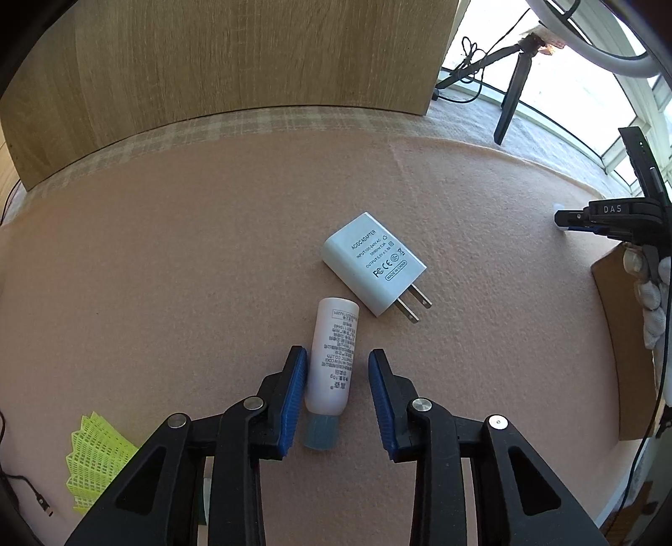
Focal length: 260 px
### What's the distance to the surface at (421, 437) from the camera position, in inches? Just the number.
2.6

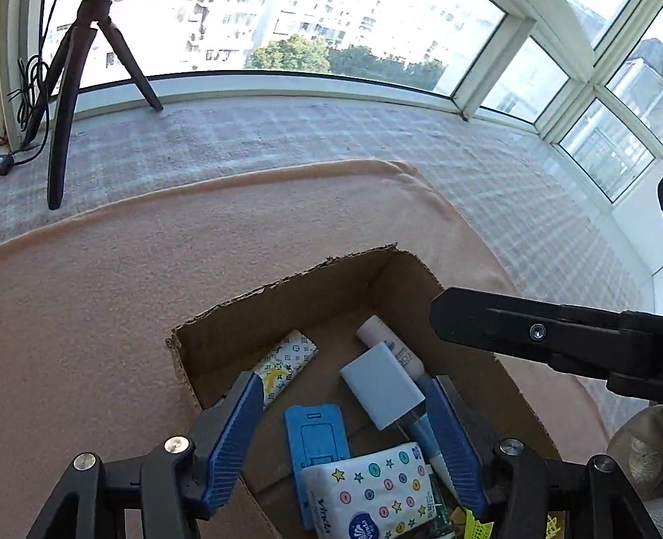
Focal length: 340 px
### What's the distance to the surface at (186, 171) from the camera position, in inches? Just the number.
11.8

